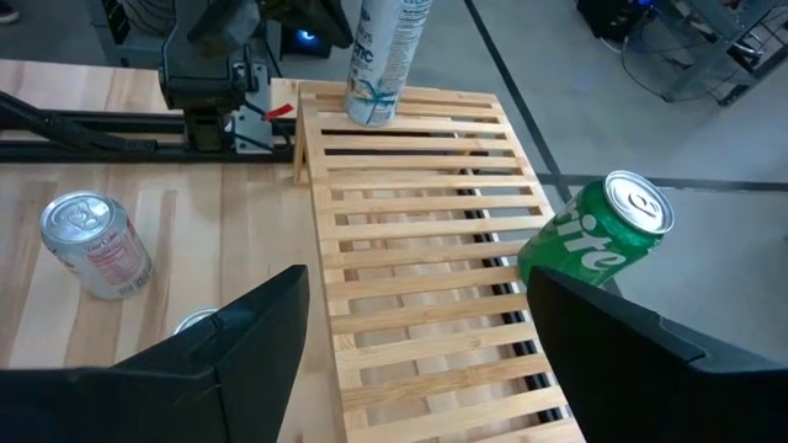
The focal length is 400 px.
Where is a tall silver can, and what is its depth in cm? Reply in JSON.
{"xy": [392, 20], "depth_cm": 33.0}
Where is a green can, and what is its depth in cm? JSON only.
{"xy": [608, 228], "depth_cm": 27.7}
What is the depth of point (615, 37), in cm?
312.2
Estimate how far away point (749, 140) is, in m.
2.781
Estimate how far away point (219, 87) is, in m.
0.456
